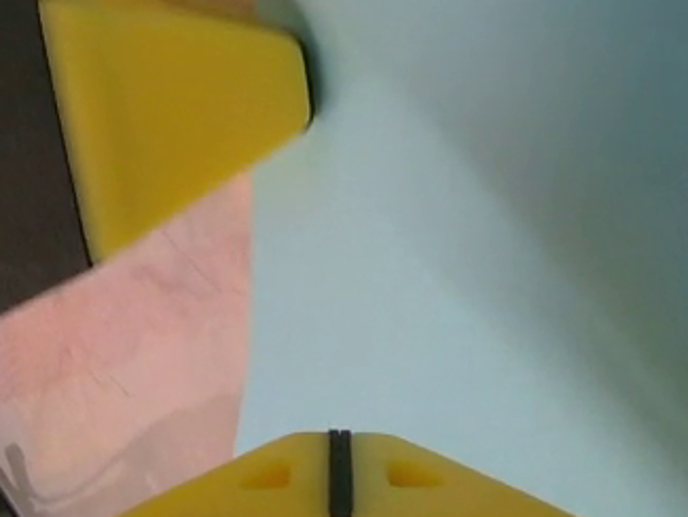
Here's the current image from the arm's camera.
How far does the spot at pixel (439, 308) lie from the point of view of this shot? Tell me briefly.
The estimated depth of the spot at pixel (439, 308) from the camera is 0.12 m.
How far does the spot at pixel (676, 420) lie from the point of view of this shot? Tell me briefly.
The estimated depth of the spot at pixel (676, 420) from the camera is 0.09 m.
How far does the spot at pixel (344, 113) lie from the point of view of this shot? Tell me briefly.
The estimated depth of the spot at pixel (344, 113) from the camera is 0.12 m.
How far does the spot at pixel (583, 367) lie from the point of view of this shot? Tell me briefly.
The estimated depth of the spot at pixel (583, 367) from the camera is 0.10 m.
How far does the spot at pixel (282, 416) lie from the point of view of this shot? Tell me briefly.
The estimated depth of the spot at pixel (282, 416) from the camera is 0.17 m.
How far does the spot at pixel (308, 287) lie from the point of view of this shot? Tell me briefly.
The estimated depth of the spot at pixel (308, 287) from the camera is 0.15 m.
